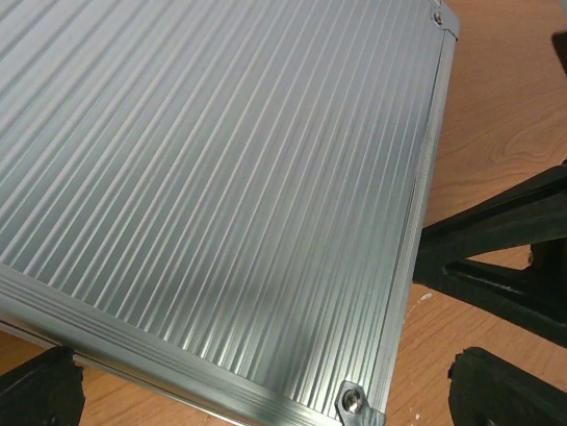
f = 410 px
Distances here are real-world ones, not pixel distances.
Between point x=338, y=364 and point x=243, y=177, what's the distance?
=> 5.7 cm.
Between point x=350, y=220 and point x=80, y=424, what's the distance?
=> 10.9 cm.
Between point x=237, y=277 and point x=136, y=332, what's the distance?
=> 2.8 cm.
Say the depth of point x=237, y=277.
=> 10.1 cm.
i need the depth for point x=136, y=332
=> 8.4 cm.
